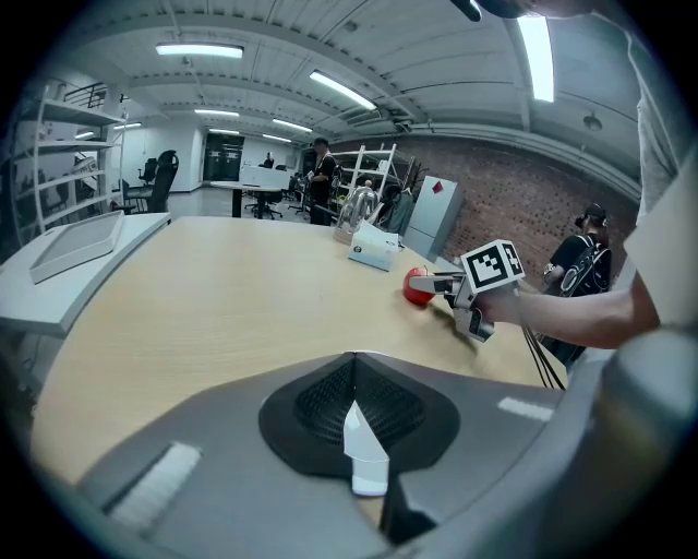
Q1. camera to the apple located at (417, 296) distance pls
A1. about 34 cm

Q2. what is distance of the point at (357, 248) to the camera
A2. about 46 cm

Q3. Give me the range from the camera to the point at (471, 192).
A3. about 215 cm

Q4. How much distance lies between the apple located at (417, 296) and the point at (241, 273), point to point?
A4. about 36 cm

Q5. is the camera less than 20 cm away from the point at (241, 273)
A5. no

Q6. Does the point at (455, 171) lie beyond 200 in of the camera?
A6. no

